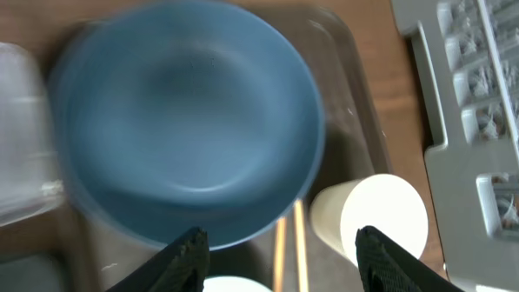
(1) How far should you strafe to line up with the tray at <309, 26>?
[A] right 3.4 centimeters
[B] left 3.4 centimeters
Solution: A
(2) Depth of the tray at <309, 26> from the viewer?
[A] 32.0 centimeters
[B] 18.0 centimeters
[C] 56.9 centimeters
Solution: A
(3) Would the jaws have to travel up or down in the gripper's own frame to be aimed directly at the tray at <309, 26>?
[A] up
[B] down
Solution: A
